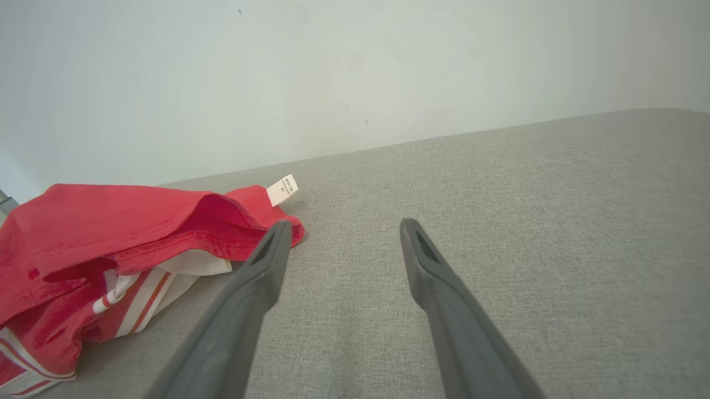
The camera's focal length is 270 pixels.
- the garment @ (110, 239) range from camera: 202mm
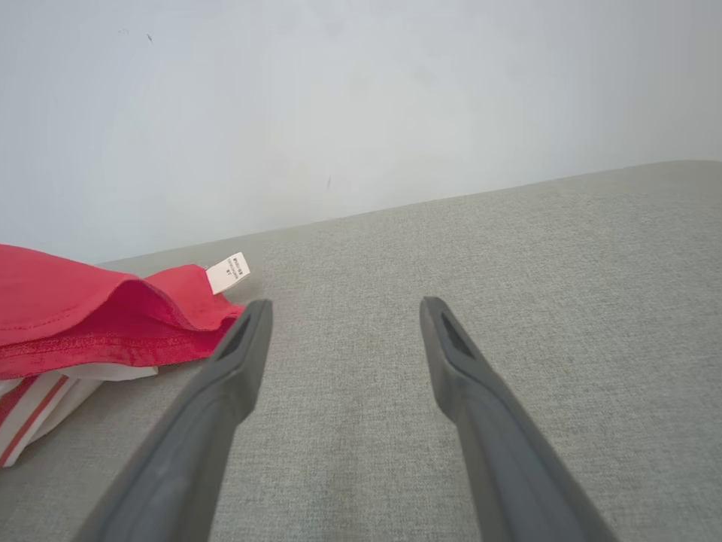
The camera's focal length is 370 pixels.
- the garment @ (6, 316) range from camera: 202mm
